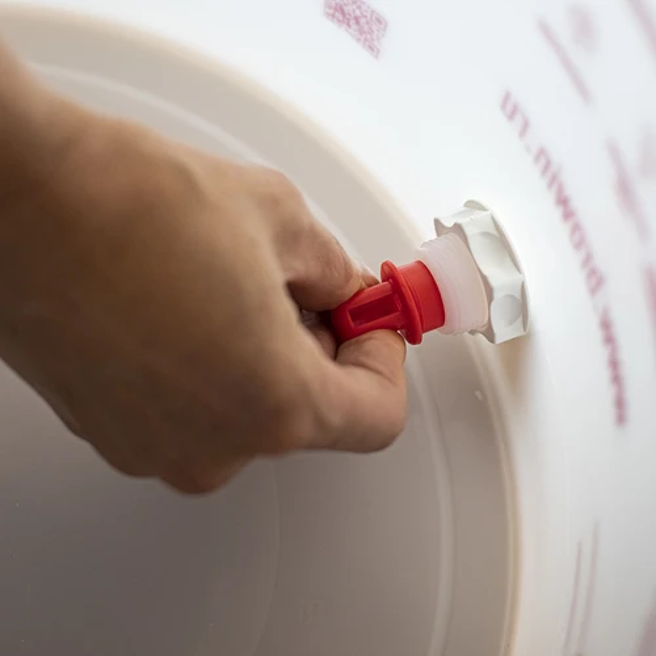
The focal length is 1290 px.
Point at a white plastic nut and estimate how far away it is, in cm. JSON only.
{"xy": [478, 276], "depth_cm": 36.3}
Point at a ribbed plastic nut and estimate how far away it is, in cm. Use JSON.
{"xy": [492, 269], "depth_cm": 36.6}
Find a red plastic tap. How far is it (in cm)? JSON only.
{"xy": [394, 305], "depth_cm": 35.3}
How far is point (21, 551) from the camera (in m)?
0.392
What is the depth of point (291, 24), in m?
0.426
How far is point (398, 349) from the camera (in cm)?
34.3
